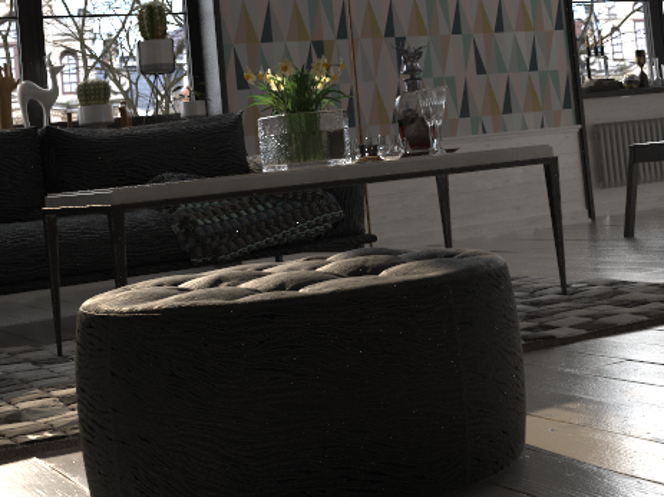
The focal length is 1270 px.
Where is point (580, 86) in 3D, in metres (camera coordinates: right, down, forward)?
(1.52, -0.98, 7.68)

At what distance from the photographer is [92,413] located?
2.02m

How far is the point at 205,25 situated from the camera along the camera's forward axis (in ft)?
22.1

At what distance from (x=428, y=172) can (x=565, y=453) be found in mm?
1776

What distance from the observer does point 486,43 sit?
7.41 m

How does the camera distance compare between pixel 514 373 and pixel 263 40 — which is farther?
pixel 263 40

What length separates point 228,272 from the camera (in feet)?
7.20

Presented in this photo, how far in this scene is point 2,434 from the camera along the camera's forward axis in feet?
9.39

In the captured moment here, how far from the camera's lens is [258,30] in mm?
6785

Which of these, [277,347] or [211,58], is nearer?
[277,347]

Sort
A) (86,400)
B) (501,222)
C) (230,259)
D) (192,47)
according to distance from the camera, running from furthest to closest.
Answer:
1. (501,222)
2. (192,47)
3. (230,259)
4. (86,400)

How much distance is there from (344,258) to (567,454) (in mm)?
536

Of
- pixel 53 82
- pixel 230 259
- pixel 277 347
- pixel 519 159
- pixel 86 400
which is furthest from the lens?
pixel 53 82

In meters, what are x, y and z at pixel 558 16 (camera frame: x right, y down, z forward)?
(1.39, -1.42, 7.64)

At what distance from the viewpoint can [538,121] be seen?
24.9ft

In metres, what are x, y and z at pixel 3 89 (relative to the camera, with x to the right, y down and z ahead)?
(-1.58, -0.78, 6.28)

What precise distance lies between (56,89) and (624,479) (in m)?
4.92

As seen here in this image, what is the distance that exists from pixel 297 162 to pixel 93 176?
1546 millimetres

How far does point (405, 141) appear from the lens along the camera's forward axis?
4446 millimetres

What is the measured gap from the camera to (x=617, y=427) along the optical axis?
2290 mm

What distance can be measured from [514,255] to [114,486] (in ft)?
13.6

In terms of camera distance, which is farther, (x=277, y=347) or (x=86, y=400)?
(x=86, y=400)

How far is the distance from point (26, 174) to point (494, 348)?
3.54 meters
